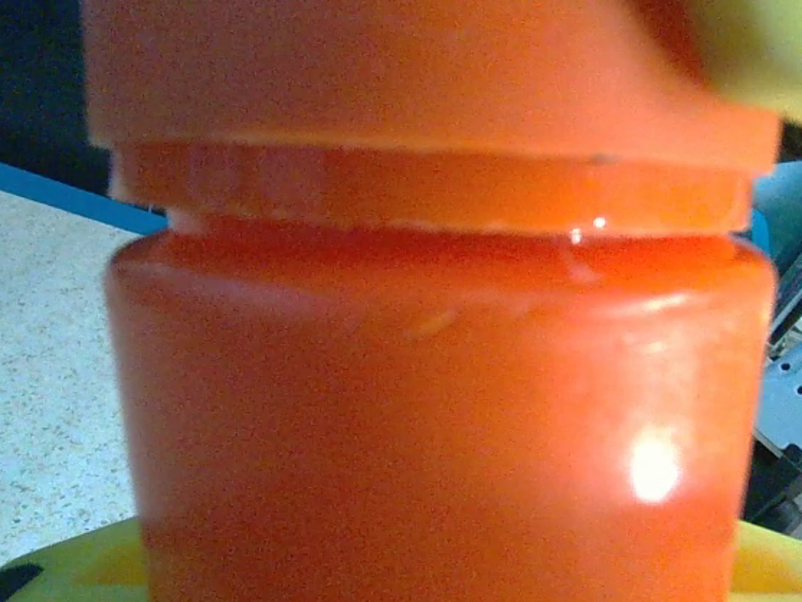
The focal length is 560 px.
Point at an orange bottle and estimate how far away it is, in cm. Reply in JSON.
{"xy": [439, 327], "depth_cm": 4.3}
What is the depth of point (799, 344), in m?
0.365
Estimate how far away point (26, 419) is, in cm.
32.9
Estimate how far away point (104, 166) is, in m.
0.561
